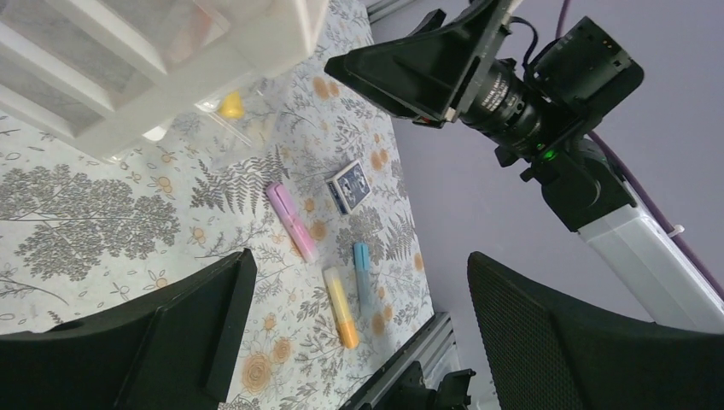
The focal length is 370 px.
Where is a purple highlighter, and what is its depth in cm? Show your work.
Pixel: (280, 198)
Endpoints: (272, 183), (312, 262)
Span in pixels = √((312 − 272)² + (262 − 183)²) = 89 px
True span ≈ 12.0 cm
Distance = focal length × true span ÷ span in pixels = 370 × 12.0 ÷ 89 = 49.9 cm
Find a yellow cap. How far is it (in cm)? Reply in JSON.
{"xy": [232, 106], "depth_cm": 31.9}
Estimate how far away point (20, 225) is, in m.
0.257
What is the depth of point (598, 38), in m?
0.282
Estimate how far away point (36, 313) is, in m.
0.255
